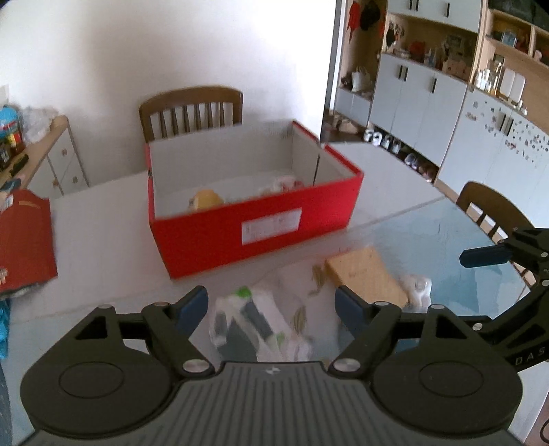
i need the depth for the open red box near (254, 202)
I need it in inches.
11.0 in
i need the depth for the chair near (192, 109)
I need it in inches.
40.1 in
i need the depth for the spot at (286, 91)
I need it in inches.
45.0 in
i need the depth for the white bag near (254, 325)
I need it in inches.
9.0 in
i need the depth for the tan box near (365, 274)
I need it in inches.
12.1 in
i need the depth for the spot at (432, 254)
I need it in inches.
14.7 in
